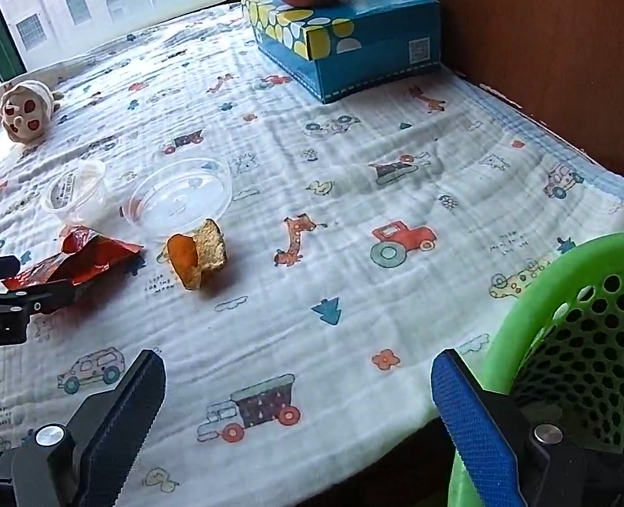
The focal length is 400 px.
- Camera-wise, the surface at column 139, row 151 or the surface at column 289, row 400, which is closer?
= surface at column 289, row 400
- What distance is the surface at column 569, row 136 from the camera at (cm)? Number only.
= 30.4
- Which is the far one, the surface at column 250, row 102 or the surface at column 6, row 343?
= surface at column 250, row 102
